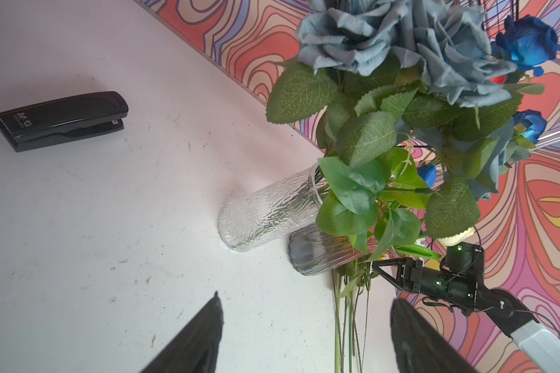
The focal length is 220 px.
the black stapler sideways correction (mm): 245 to the left
Fingers up or down in cam image for the black stapler: up
